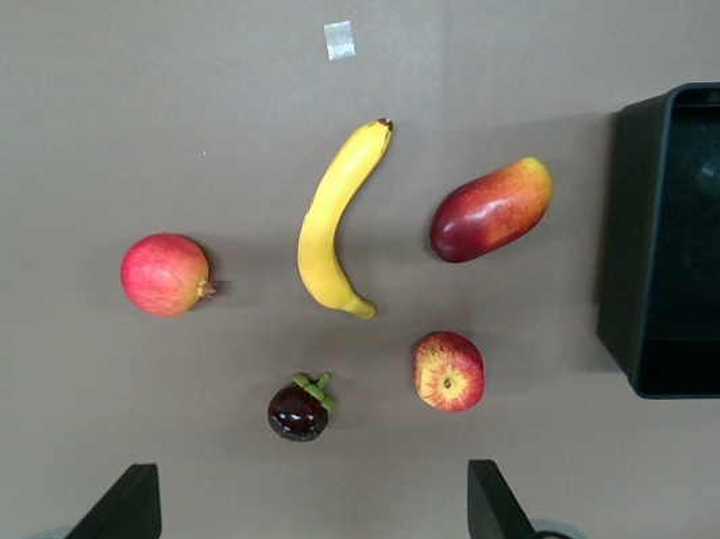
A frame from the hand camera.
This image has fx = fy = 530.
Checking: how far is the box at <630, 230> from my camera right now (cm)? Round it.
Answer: ~45 cm
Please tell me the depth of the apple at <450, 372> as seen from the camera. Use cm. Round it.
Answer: ~49 cm
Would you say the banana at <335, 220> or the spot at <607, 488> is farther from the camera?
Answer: the spot at <607, 488>
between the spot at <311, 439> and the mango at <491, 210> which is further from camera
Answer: the spot at <311, 439>
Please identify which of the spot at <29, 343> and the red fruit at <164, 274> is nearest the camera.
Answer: the red fruit at <164, 274>
